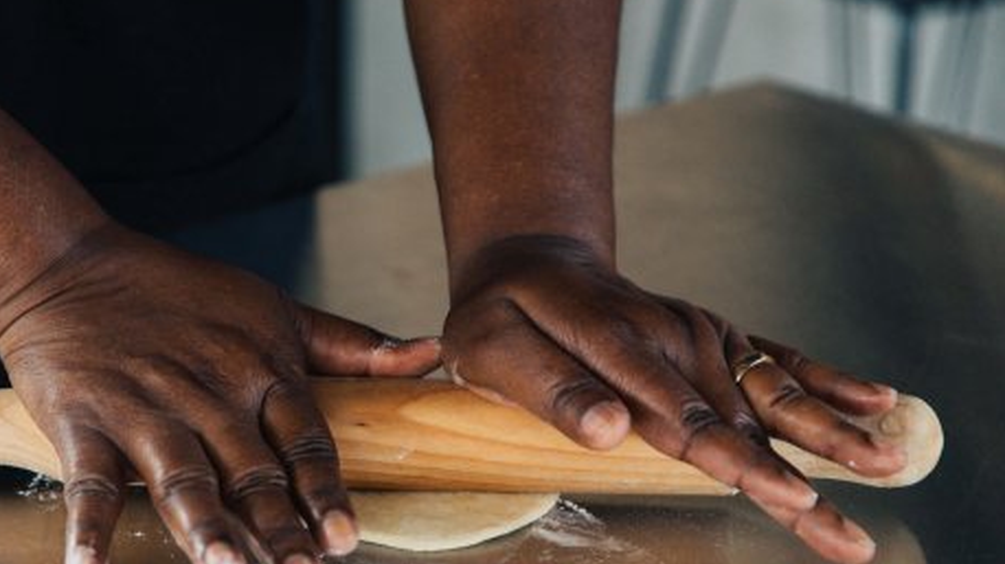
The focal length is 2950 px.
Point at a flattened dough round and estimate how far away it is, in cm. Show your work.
Position in the image: (444, 516)
Endpoints: (358, 521), (549, 510)
Apparent span = √((549 - 358)² + (521 - 510)²) = 191 px
Real span ≈ 7.0 cm
Distance = focal length × real span / apparent span = 2950 × 7.0 / 191 = 108.1 cm
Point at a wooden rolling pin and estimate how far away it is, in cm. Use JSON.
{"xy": [369, 442], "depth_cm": 108.8}
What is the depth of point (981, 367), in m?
1.188
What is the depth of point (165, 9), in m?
1.342
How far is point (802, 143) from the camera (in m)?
1.434
